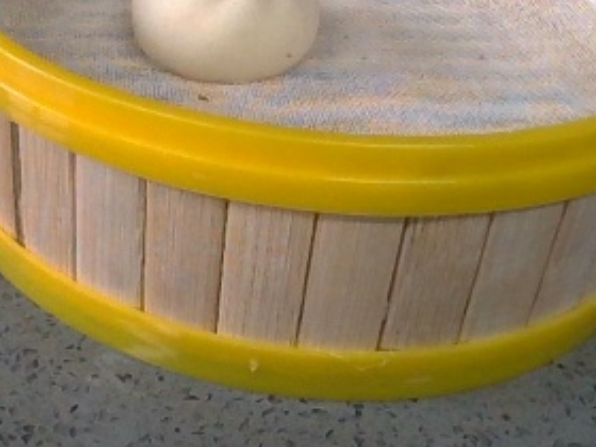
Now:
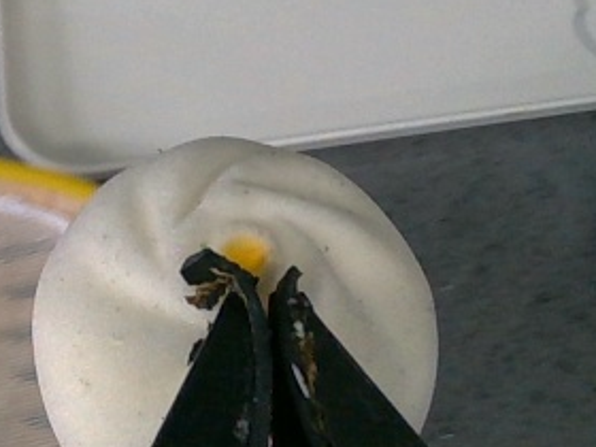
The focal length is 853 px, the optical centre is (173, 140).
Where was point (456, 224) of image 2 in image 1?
out of view
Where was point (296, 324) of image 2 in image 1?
on the gripper
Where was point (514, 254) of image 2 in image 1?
out of view
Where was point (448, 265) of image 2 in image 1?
out of view
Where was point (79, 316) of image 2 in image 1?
moved
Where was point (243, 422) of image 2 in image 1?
on the gripper
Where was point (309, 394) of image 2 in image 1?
on the gripper
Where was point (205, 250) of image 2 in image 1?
moved
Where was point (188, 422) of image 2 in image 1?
on the gripper
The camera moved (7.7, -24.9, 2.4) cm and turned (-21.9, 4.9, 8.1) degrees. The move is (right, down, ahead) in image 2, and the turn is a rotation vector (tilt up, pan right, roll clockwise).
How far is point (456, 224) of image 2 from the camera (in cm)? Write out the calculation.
In image 1: out of view, so can't triangulate
Depth by eye ≈ 32.2 cm
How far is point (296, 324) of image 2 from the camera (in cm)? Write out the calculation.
In image 1: it moves with the camera, so can't triangulate
Depth by eye ≈ 9.0 cm
